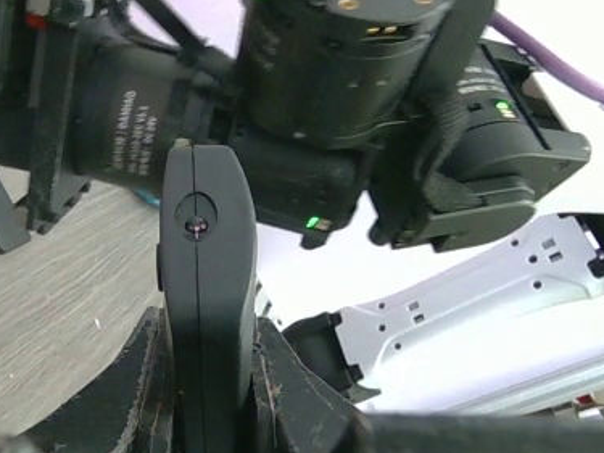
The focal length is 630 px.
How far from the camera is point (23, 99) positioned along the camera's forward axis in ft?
0.694

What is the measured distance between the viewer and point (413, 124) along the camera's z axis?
22.7 cm

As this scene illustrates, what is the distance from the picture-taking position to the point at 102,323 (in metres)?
0.467

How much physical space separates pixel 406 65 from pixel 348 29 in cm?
2.7

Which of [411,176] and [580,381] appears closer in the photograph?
[411,176]

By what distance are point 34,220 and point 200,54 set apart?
86mm

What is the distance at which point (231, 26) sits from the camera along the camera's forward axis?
2.573 ft

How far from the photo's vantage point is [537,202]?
0.274 metres

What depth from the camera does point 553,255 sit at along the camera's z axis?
0.458 meters

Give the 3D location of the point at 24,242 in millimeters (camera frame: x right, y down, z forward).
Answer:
(-190, 11, 414)

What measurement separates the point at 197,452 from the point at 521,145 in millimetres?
185

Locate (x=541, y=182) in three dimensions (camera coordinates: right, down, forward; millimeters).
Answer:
(94, -17, 262)

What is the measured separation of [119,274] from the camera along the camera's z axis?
20.63 inches

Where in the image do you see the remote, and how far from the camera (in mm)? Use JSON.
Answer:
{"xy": [208, 226], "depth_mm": 92}

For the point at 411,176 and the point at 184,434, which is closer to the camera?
the point at 184,434

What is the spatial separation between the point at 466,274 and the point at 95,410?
43.1cm

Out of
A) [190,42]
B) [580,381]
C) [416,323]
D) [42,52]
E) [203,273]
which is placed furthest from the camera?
[580,381]

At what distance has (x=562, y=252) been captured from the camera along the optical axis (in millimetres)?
453
